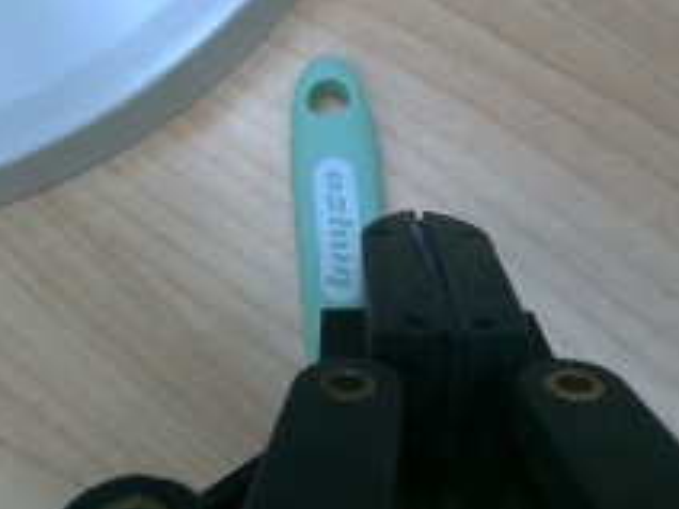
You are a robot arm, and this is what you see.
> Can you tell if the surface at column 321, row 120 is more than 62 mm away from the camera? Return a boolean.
True
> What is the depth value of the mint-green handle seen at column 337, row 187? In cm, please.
I'd say 10.8 cm.
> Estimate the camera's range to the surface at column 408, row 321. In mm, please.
I'd say 78 mm.
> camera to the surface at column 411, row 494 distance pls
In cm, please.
About 7.9 cm.
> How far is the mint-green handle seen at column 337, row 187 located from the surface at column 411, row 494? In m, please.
~0.048 m
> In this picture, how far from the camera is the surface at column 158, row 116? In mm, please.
It's roughly 130 mm from the lens.
